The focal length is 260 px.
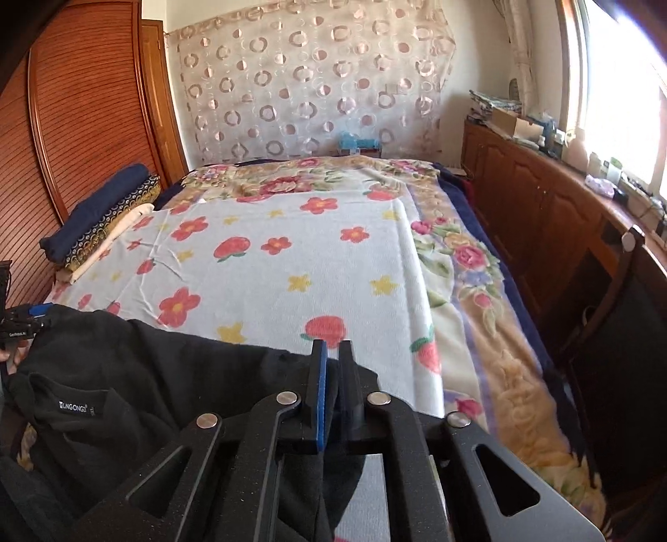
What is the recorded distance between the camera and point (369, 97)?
1555mm

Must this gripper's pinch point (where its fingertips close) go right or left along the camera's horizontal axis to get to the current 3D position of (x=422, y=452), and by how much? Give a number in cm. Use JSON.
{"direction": "right", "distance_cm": 2.1}

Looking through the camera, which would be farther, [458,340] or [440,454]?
[458,340]

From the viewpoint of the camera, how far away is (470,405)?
0.404 metres

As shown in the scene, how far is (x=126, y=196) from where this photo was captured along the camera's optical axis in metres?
0.393

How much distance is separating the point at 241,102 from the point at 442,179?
65.11 inches

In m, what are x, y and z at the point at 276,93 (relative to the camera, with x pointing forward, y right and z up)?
(1.557, -0.438, 1.468)

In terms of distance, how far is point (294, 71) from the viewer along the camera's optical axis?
4.698 ft

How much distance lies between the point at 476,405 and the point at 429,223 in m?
0.635

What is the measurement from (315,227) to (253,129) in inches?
76.71

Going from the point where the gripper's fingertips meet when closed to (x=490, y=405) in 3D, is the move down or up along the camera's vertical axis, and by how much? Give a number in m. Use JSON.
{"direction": "down", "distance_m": 0.201}

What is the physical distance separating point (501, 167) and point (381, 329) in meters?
1.568

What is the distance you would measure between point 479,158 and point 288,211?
1.723 metres

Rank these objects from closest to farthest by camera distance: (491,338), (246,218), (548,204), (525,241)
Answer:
(246,218) → (491,338) → (548,204) → (525,241)

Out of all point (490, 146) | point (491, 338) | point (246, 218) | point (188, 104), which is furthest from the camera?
point (188, 104)

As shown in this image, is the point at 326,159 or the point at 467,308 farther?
the point at 326,159

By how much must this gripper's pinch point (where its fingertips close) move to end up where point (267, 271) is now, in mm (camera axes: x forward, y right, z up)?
(172, -79, 51)

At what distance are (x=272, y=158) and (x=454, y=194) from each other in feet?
5.094

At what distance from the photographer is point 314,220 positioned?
0.373m

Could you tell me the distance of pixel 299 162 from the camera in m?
1.357

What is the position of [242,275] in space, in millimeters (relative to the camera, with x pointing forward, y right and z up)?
(299, -109, 10)

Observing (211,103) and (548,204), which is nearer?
(548,204)

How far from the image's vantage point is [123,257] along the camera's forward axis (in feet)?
1.147

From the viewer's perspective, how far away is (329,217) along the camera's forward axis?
1.237 feet

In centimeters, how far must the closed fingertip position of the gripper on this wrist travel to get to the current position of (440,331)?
46.8

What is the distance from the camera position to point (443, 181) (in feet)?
3.619

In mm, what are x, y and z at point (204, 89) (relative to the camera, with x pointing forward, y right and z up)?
(1485, -1066, 1608)
